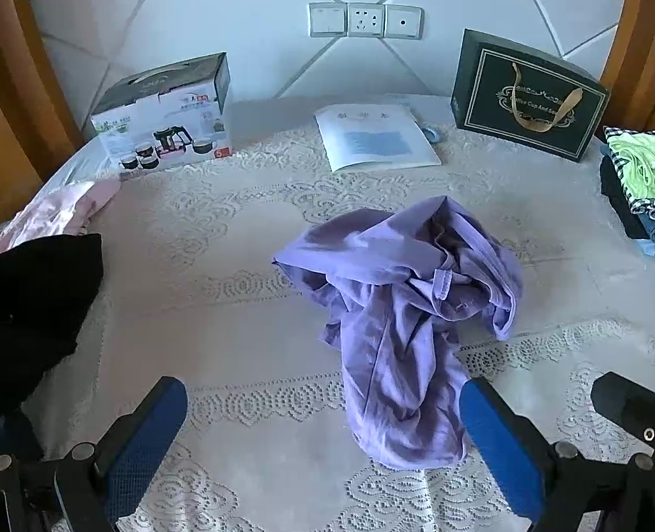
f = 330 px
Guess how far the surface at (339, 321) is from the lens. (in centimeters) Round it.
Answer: 32 cm.
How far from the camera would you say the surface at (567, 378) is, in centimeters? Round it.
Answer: 29 cm.
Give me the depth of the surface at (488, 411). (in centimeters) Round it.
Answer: 9 cm.
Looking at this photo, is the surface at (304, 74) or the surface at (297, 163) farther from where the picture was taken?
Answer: The surface at (304, 74).
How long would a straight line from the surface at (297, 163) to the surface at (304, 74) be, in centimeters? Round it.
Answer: 38 cm.
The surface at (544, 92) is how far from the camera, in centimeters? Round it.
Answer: 44 cm.
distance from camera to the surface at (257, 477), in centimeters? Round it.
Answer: 24 cm.
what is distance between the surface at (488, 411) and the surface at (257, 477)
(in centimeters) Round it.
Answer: 24 cm.
